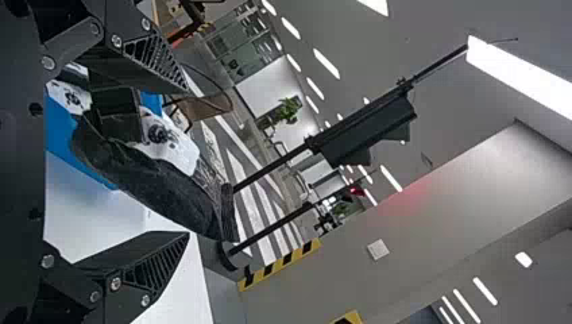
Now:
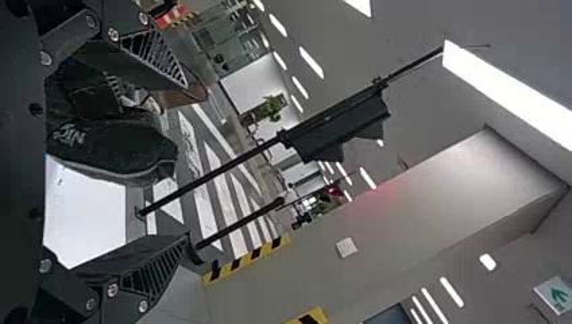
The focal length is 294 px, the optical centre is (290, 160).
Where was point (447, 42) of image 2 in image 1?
[471, 38]
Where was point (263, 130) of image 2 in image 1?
[281, 133]
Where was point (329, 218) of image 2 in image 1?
[358, 221]
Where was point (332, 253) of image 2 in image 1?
[364, 256]
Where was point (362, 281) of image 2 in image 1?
[396, 284]
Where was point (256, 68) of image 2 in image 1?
[271, 71]
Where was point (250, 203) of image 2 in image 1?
[273, 206]
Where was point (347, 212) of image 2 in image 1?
[376, 215]
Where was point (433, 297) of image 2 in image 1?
[465, 297]
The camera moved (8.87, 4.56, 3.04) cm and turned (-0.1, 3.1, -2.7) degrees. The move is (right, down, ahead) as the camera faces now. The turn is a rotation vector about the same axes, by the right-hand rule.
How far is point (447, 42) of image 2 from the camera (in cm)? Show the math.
Match in image 1: (471, 38)
Lens distortion: small
With the camera's turn undone = (471, 38) rotated by (0.1, -3.1, 2.7) degrees = (455, 49)
Disparity in x = 455 - 447 = 8 px, too small to triangulate
Depth ≈ 233.0 cm
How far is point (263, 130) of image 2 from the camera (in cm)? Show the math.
Match in image 1: (281, 133)
Lens distortion: small
With the camera's turn undone = (281, 133) rotated by (0.1, -3.1, 2.7) degrees = (266, 132)
Disparity in x = 266 - 263 = 3 px, too small to triangulate
Depth ≈ 861.3 cm
